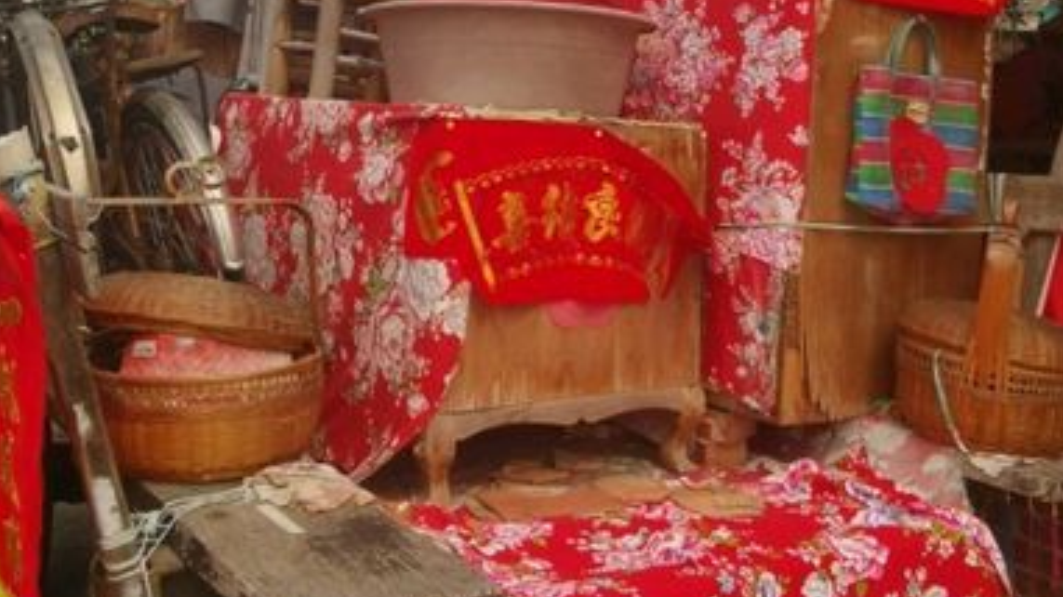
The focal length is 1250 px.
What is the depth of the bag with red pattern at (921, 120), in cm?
239.3
